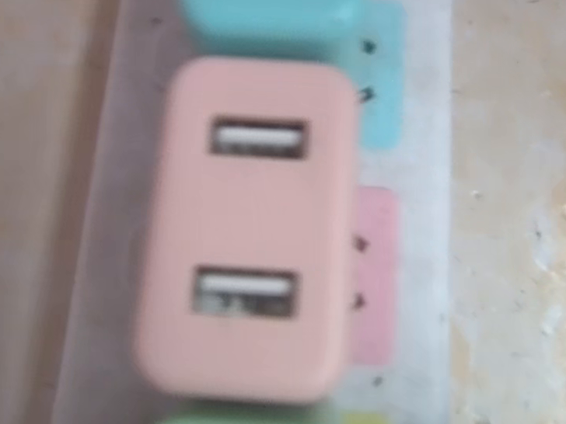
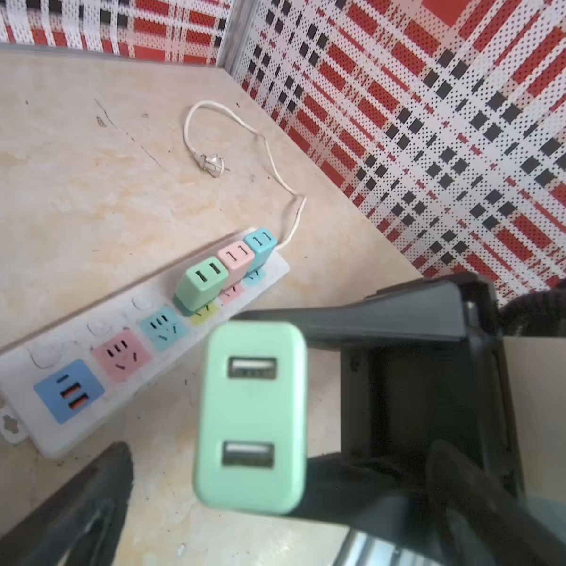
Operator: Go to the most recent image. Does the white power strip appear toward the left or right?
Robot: Left.
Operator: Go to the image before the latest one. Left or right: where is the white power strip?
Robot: Left.
